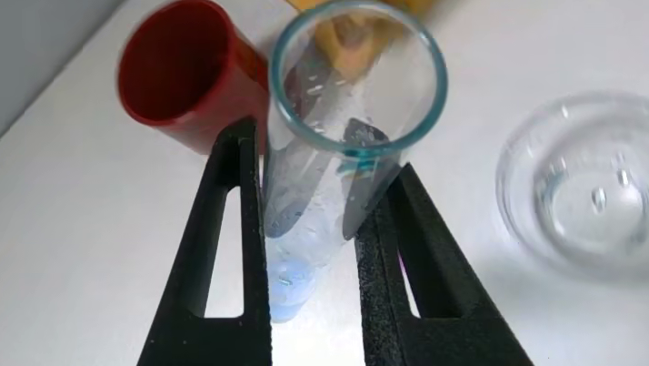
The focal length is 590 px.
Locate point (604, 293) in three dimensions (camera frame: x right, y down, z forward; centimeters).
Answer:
(13.7, 5.4, 31.0)

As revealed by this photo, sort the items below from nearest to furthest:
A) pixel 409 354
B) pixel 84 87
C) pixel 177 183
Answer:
1. pixel 409 354
2. pixel 177 183
3. pixel 84 87

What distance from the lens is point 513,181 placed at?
0.337 metres

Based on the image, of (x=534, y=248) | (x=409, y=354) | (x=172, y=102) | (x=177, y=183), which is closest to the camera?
(x=409, y=354)

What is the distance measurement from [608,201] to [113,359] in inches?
12.72

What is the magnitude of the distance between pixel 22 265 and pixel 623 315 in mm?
414

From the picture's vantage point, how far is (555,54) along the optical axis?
349mm

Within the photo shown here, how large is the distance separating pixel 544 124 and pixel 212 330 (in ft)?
0.973

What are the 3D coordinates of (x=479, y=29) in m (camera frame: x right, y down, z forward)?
(0.093, -0.094, 0.367)

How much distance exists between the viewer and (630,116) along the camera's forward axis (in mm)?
326

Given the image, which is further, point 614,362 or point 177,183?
point 177,183

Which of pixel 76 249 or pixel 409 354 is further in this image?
pixel 76 249

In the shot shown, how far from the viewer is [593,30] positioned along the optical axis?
1.131 ft

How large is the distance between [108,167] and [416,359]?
1.348 feet

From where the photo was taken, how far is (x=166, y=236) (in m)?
0.409

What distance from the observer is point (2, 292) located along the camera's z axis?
45.2 centimetres

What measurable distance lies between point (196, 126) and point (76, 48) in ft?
0.769

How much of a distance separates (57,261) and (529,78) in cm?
35.8

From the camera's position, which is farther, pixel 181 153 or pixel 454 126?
pixel 181 153

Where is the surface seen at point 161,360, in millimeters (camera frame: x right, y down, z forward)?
(-22, 23, 76)

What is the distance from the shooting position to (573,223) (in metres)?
0.321

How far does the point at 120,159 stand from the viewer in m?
0.442

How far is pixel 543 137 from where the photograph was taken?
13.29 inches
